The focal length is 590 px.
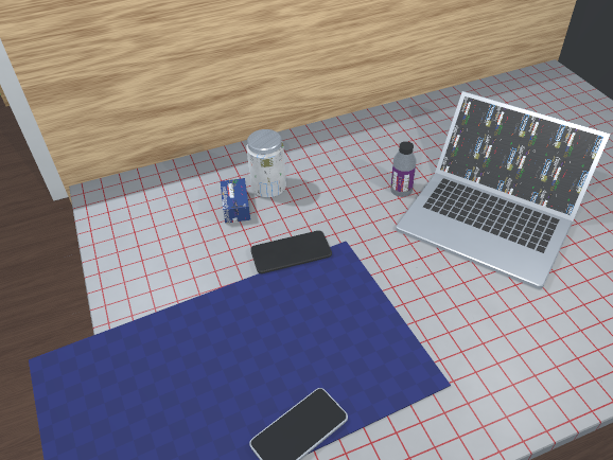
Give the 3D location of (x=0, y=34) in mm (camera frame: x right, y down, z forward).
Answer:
(-580, -371, 1105)

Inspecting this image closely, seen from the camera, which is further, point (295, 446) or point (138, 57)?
point (138, 57)

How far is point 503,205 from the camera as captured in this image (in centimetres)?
127.9

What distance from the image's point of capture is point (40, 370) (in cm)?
103.4

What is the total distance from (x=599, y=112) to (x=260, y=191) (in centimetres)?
91.7

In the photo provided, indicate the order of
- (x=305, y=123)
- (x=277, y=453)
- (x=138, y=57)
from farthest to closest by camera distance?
(x=305, y=123) > (x=138, y=57) > (x=277, y=453)

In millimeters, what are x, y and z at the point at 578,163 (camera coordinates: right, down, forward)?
(562, -137, 1212)

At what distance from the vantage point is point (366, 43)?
56.37 inches

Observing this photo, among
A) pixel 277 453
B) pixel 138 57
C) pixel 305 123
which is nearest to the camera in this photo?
pixel 277 453

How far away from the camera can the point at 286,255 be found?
3.920 ft

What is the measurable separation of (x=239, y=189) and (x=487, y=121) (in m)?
0.56

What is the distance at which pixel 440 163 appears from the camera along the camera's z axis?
1.35 metres

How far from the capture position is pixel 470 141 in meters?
1.31

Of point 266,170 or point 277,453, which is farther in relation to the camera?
point 266,170

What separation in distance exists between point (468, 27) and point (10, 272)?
2015 millimetres

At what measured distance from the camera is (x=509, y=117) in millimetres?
1260

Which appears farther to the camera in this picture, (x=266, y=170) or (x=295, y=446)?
(x=266, y=170)

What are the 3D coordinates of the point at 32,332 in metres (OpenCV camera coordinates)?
(-1.039, 0.388, 2.220)

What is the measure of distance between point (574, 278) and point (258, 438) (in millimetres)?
679

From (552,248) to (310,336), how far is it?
52.7cm

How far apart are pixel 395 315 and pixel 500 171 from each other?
0.43 metres

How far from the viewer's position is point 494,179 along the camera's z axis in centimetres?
129.9

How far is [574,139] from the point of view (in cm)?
120.8
